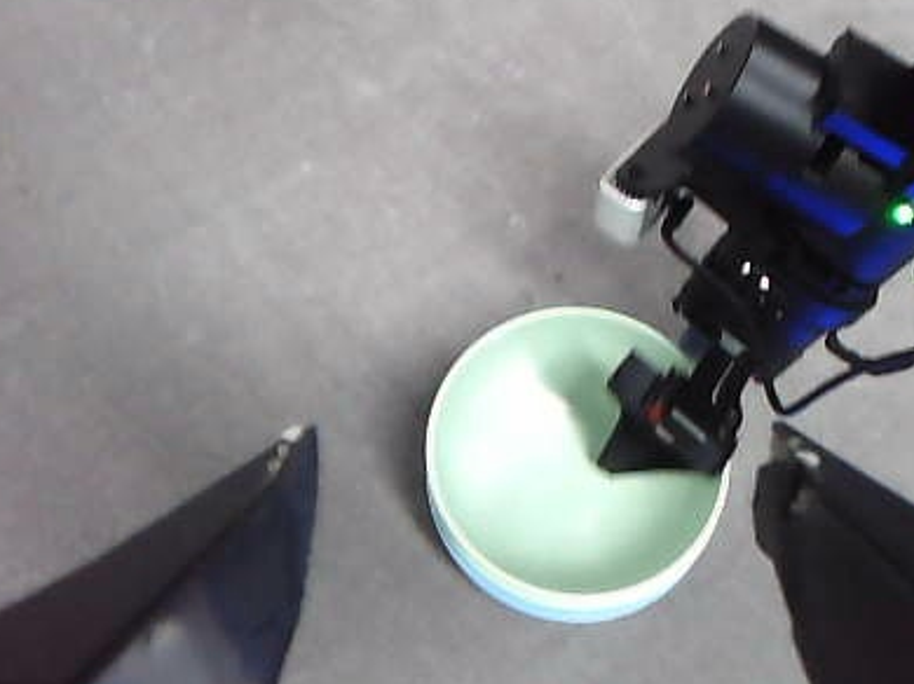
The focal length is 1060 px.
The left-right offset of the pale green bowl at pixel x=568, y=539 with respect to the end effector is 1.3 centimetres right.
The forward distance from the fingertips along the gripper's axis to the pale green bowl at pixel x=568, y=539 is 32.4 centimetres.
